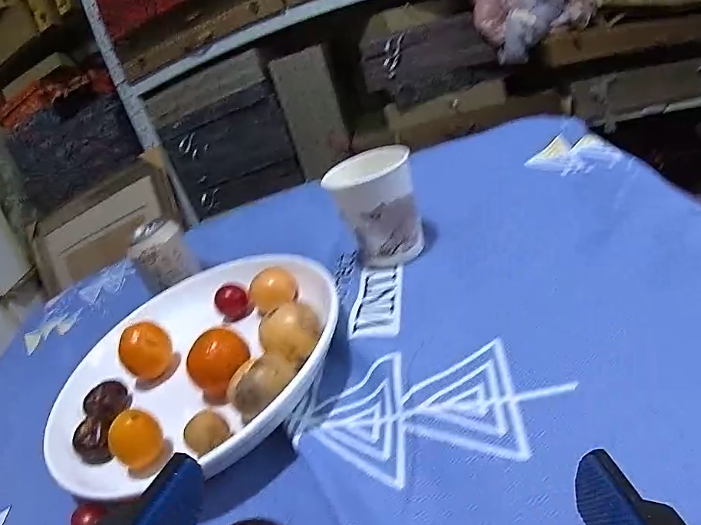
Question: I'm wondering whether the paper cup located at (370, 187) is less wide than 0.03 m. Write 1 for yes and 0 for no.
Answer: 0

Question: In the actual world, the white plate located at (182, 308) is how far from the paper cup located at (370, 187)?
Answer: Around 0.211 m.

Question: Determine whether the drink can located at (160, 256) or the paper cup located at (370, 187) is closer to the camera.
Answer: The paper cup, it seems.

